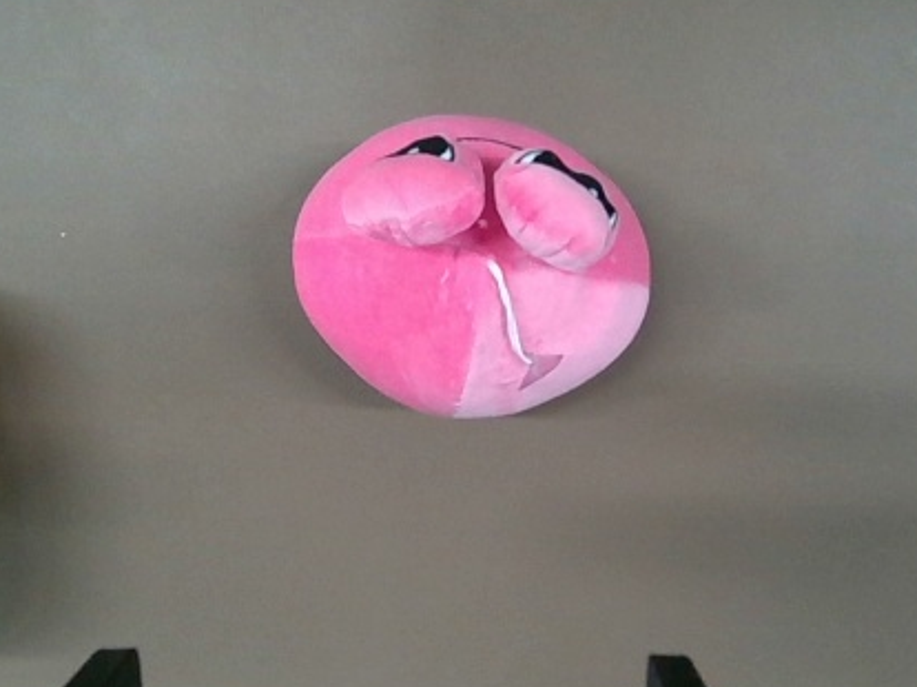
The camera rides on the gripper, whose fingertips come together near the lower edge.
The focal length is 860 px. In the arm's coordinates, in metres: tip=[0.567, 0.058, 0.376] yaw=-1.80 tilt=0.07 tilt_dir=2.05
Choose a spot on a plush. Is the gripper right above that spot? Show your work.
Plush: at (470, 262)
Spot straight below the gripper: (461, 399)
Gap right in the image ≈ 0.006 m
Gap up in the image ≈ 0.068 m
Image right, in the arm's axes = (cos(yaw), sin(yaw)) = (cos(-1.80), sin(-1.80)) = (-0.227, -0.974)
Image up, in the arm's axes = (-sin(yaw), cos(yaw)) = (0.974, -0.227)
Move = gap right × image right + gap up × image up = 0.006 × (-0.227, -0.974) + 0.068 × (0.974, -0.227) = (0.065, -0.021) m
New position = tip + move = (0.567, 0.058) + (0.065, -0.021) = (0.632, 0.037) m
Length of the move = √(0.065² + (-0.021)²) = 0.068 m
Lined up (within 0.02 m)? 0.068 ≥ 0.02, so no
